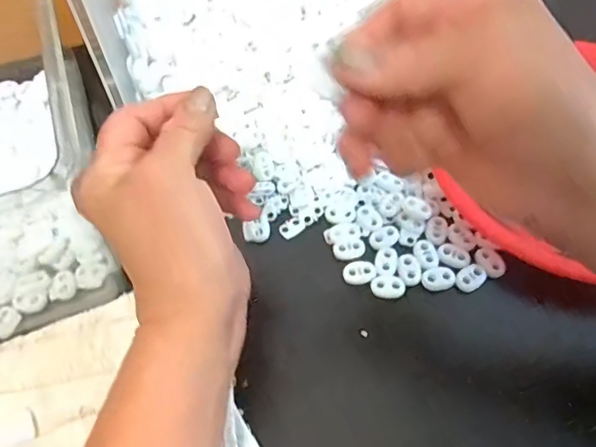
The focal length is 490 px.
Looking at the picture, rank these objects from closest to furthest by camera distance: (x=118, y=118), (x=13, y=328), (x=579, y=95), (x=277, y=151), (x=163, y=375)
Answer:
(x=579, y=95) < (x=163, y=375) < (x=118, y=118) < (x=13, y=328) < (x=277, y=151)

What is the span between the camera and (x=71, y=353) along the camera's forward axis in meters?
0.303

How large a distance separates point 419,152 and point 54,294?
261mm

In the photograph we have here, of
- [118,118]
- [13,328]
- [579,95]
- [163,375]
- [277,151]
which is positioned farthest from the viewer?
[277,151]

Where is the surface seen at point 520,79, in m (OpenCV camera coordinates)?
(0.083, -0.054, 0.185)

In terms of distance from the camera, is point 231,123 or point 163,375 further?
point 231,123

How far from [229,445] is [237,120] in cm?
24.2

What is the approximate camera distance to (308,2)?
1.367 feet

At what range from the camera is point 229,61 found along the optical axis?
0.403m

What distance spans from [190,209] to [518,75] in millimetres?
143

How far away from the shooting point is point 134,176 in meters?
0.217

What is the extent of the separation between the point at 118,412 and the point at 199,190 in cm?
10.1

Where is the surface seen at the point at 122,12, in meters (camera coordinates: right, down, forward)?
(-0.140, -0.168, 0.393)

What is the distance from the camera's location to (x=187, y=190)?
0.221 metres

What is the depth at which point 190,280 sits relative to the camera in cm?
21.2

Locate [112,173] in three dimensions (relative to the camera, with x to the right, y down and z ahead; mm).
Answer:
(-85, -23, 227)

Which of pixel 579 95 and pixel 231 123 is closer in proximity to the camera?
pixel 579 95

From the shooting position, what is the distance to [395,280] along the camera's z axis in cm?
33.4

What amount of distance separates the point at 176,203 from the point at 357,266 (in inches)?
6.31

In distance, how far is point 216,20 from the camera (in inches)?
16.01

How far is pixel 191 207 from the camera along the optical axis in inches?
8.64

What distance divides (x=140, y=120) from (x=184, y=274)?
0.309ft

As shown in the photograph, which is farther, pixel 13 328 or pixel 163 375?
pixel 13 328
